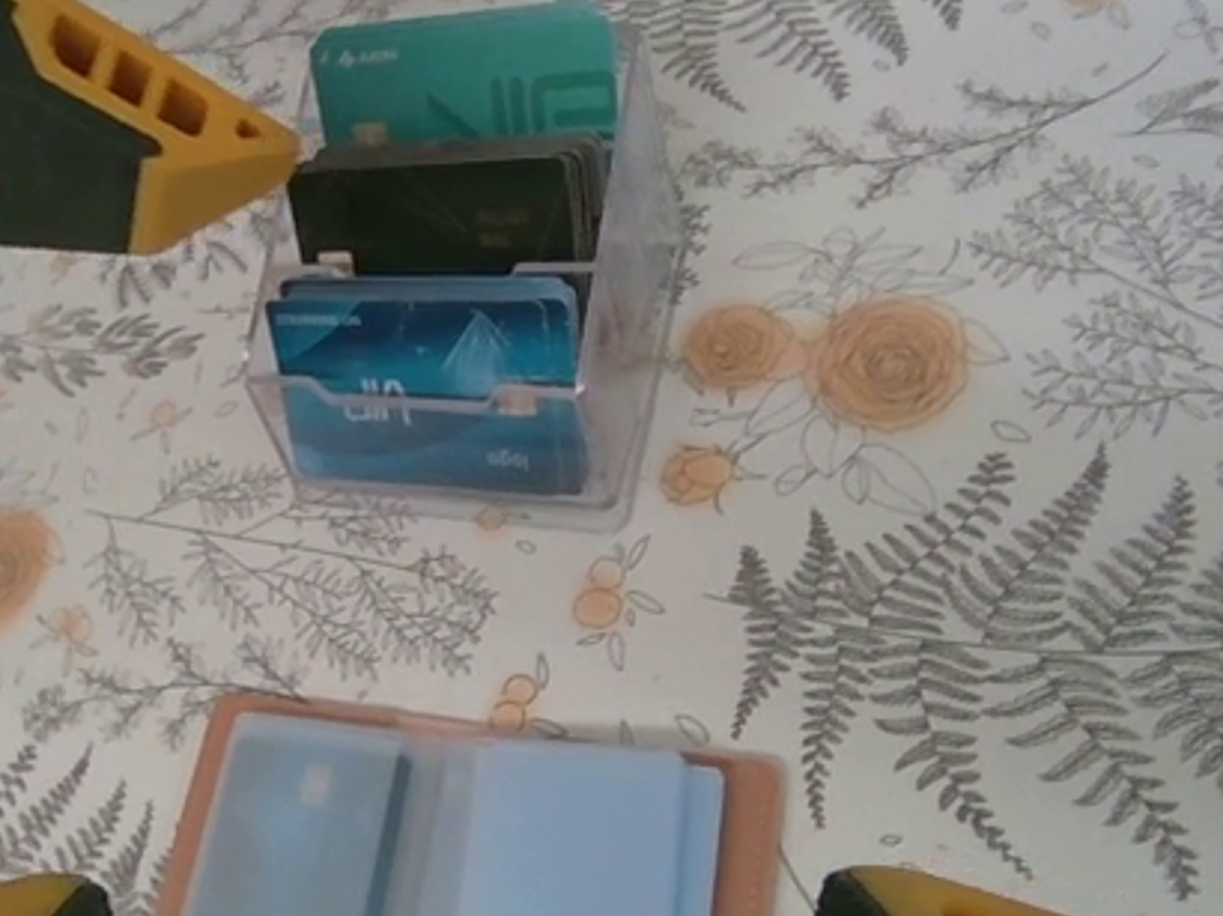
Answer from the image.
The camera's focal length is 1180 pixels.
[request] So how far away from us is the teal credit card seen at (505, 70) in this picture? No need to be exact.
[reply] 314 millimetres, roughly.
[request] Does a 14 millimetres opening suffice to grasp the teal credit card seen at (505, 70) across its width? Reply YES or NO.
[reply] NO.
